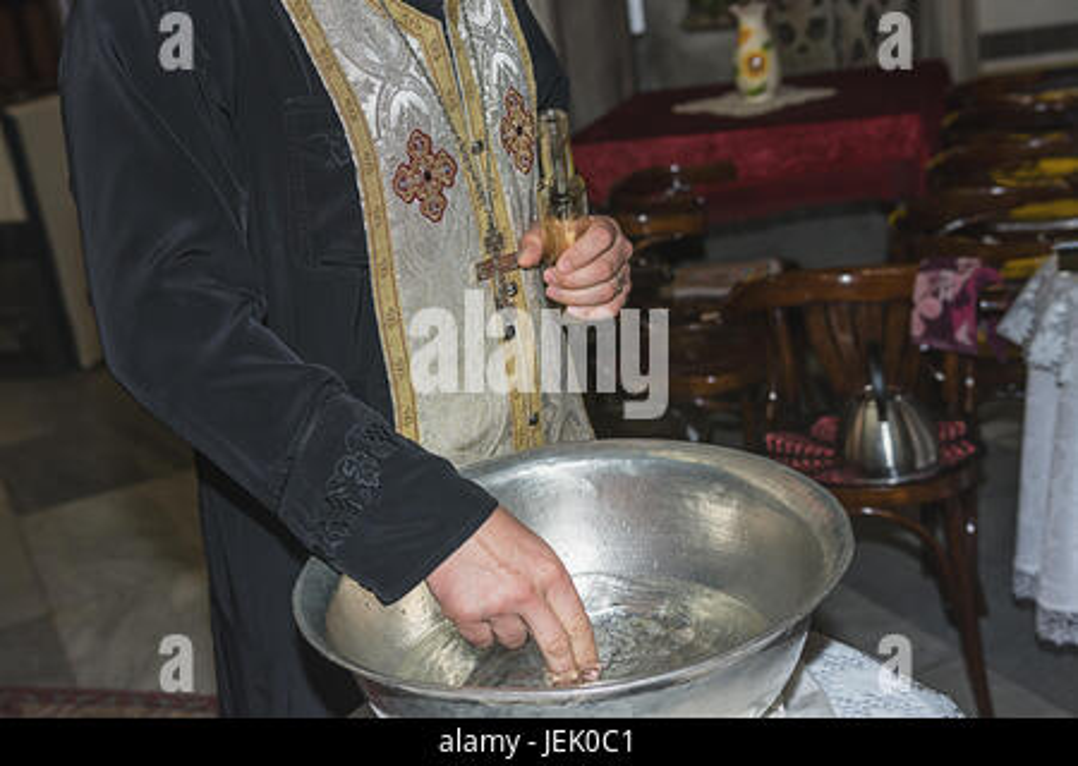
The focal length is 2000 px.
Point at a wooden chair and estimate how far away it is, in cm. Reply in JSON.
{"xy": [832, 377], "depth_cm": 423.0}
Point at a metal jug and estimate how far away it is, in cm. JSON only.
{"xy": [887, 429], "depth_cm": 384.8}
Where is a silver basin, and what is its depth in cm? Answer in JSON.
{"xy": [640, 580], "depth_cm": 203.9}
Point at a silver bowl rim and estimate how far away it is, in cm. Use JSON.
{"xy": [609, 683], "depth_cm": 172.5}
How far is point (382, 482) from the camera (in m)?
1.945
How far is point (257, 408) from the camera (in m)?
1.972
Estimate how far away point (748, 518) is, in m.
1.984
